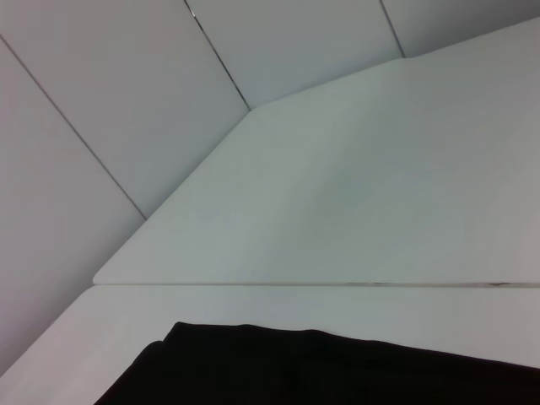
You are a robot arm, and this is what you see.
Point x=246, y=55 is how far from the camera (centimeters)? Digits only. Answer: 115.6
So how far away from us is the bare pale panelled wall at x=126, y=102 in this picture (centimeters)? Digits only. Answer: 103.7
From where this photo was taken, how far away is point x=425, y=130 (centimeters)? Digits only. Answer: 70.2
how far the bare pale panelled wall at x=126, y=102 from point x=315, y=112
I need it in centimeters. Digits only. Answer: 38.0
